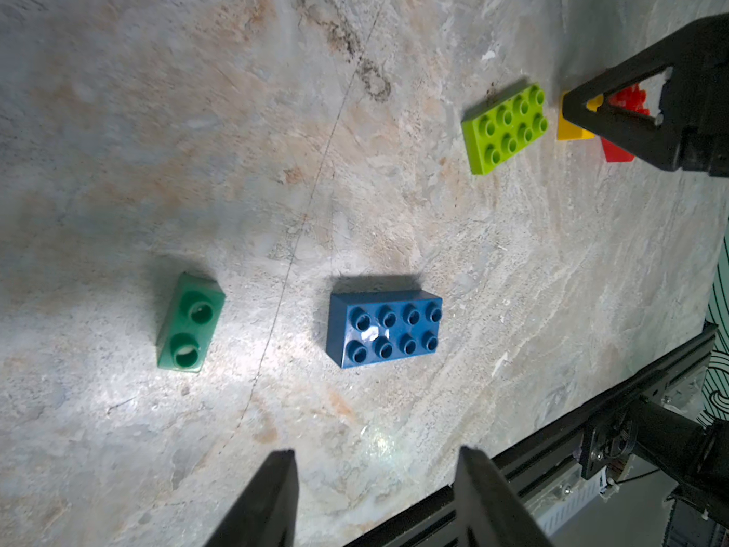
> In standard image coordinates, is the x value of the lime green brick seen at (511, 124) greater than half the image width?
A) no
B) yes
B
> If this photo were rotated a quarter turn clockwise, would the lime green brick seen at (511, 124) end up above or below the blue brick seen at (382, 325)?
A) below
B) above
A
